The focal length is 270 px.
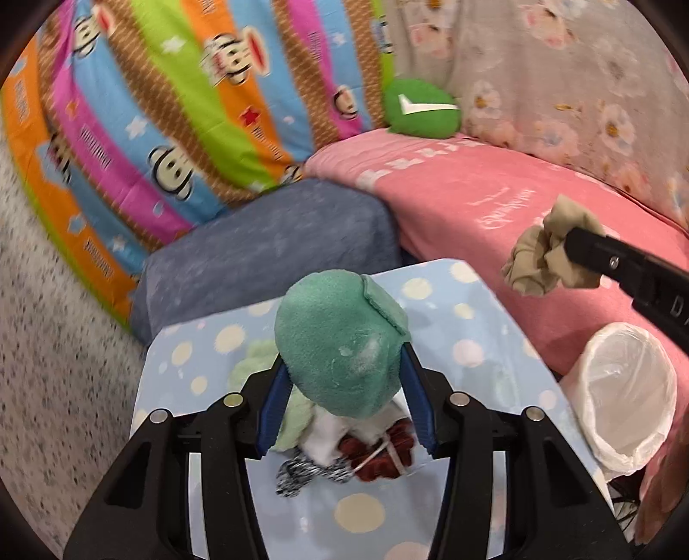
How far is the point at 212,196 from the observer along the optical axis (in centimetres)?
73.9

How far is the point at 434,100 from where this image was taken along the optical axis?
940mm

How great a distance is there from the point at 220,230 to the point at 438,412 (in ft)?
2.742

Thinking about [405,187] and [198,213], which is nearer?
[405,187]

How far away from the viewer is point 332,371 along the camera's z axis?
0.100 m

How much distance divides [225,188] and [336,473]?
0.834 m

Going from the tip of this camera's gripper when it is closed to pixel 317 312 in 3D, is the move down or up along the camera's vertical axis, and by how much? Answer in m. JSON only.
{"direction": "up", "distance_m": 0.022}

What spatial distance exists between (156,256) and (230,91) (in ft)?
1.864

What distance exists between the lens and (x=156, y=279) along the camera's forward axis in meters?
0.607

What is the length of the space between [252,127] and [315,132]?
0.848 ft

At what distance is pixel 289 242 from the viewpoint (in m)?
0.647

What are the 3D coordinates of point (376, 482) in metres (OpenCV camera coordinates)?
(0.035, 0.227, 0.232)

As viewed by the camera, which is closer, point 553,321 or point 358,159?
point 553,321

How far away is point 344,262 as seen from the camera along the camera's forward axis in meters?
0.722

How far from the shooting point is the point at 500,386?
28.8cm

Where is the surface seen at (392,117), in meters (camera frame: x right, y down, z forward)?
(0.211, -0.731, 1.021)

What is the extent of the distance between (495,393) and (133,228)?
967 millimetres

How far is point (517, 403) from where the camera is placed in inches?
10.34

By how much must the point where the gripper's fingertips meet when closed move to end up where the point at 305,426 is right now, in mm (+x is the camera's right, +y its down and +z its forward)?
(-41, 115, 108)

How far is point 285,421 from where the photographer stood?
23.1cm

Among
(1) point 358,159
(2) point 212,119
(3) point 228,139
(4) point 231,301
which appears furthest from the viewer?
(1) point 358,159

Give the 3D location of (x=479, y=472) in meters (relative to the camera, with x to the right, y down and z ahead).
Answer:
(0.033, 0.048, 0.046)

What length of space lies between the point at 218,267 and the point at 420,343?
49.0cm

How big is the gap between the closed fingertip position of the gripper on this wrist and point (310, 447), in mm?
190

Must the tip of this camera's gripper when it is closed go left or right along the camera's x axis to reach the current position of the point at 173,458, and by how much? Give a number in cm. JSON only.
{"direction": "left", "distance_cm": 5.1}

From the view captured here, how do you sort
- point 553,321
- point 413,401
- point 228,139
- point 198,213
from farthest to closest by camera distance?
1. point 198,213
2. point 228,139
3. point 553,321
4. point 413,401

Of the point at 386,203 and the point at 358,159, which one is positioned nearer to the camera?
the point at 386,203
